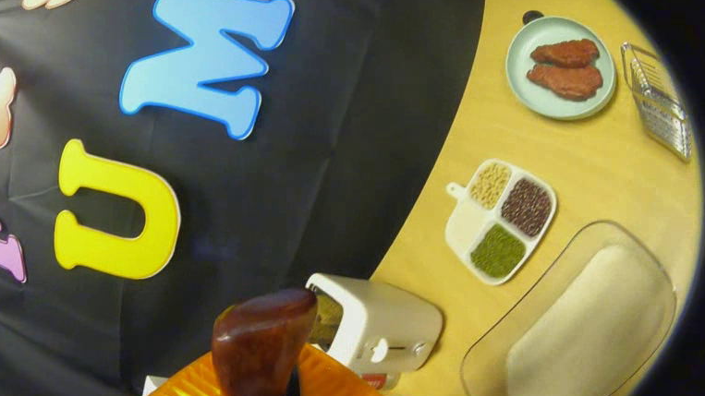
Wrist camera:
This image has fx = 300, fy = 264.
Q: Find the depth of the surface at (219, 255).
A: 21.6 in from the camera.
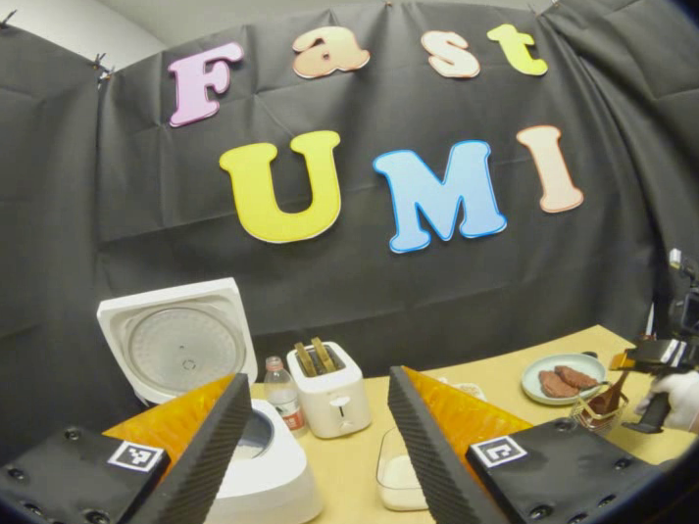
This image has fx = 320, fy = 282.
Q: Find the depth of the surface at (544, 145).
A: 32.2 in from the camera.
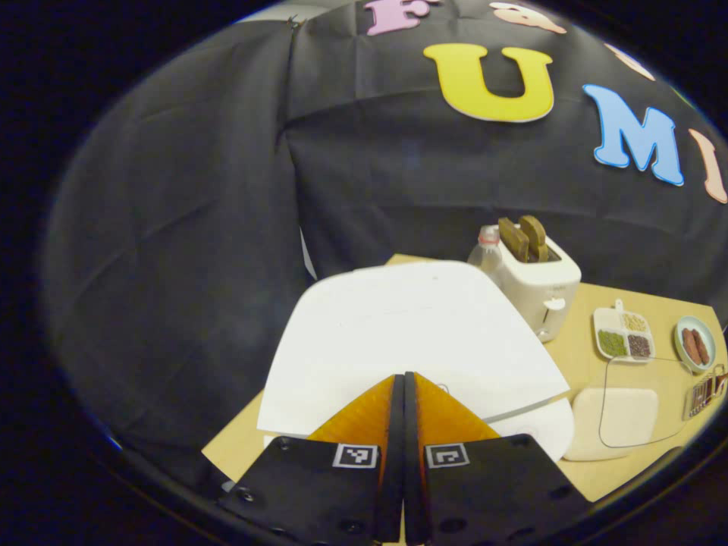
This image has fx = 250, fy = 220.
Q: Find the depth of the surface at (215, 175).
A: 21.9 in from the camera.
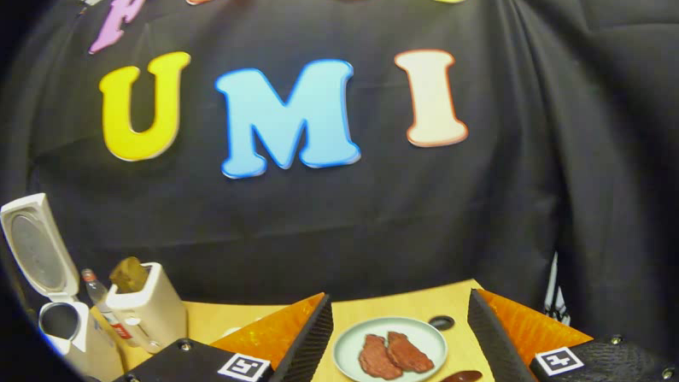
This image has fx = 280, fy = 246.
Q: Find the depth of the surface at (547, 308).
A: 26.0 in from the camera.
